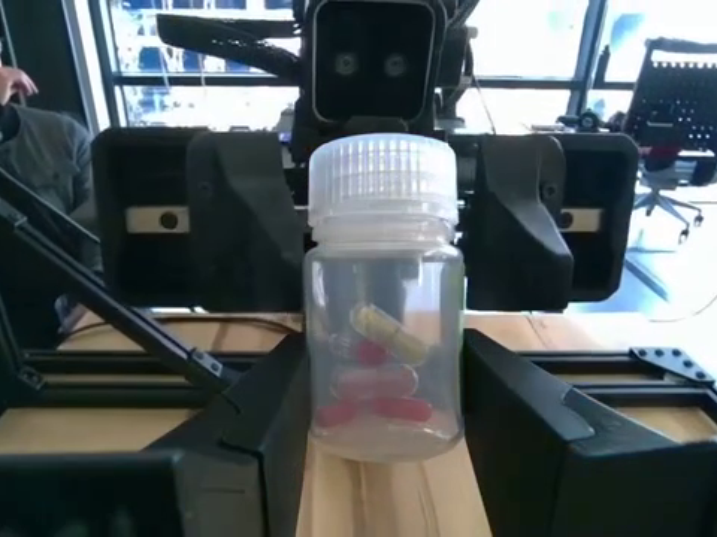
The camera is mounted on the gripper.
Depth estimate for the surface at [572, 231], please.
17.7cm.
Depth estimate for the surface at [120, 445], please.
44.0cm.
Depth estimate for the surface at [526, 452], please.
7.0cm.
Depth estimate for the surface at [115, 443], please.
44.1cm.
